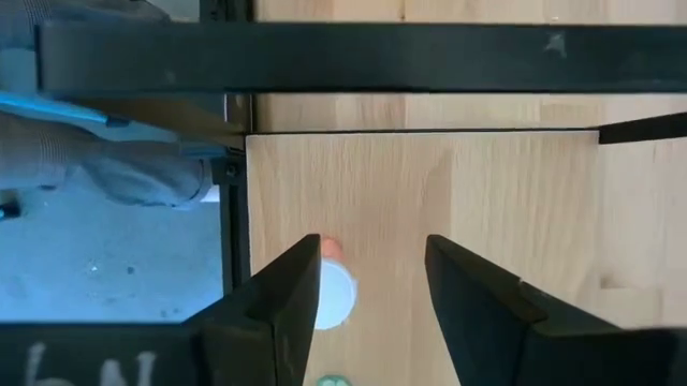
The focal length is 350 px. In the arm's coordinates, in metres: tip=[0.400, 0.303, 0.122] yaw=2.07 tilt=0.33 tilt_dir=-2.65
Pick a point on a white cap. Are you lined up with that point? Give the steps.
White cap: pixel (337, 282)
Spot straight below the gripper: (363, 222)
Offset right in the picture ~ -0.013 m
Offset up in the picture ~ -0.016 m
Picture right, in the arm's axes = (cos(yaw), sin(yaw)) = (cos(2.07), sin(2.07)) = (-0.479, 0.878)
Picture up, in the arm's axes = (-sin(yaw), cos(yaw)) = (-0.878, -0.479)
Move = offset right * picture right + offset up * picture up = -0.013 * (-0.479, 0.878) + (-0.016) * (-0.878, -0.479) = (0.020, -0.004) m
Goal = tip + move = (0.400, 0.303) + (0.020, -0.004) = (0.420, 0.299) m
Distance to move = sqrt(0.020**2 + (-0.004)**2) = 0.02040 m
Lined up (within 0.02 m)? 0.02040 >= 0.02, so no
